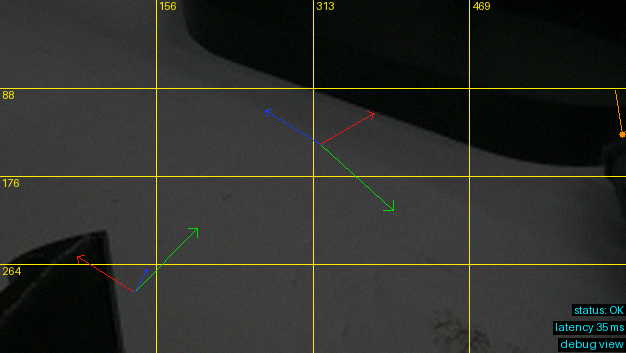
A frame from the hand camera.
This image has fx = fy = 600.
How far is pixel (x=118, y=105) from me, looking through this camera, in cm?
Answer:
29.5
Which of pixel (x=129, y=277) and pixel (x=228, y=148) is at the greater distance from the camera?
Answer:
pixel (x=228, y=148)
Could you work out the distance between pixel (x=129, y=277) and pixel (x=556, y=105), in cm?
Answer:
17.2
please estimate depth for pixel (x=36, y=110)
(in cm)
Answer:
29.5
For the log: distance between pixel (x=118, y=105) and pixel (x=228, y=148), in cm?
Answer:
6.9
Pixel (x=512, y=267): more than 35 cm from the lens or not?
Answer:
no
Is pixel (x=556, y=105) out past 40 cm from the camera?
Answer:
no
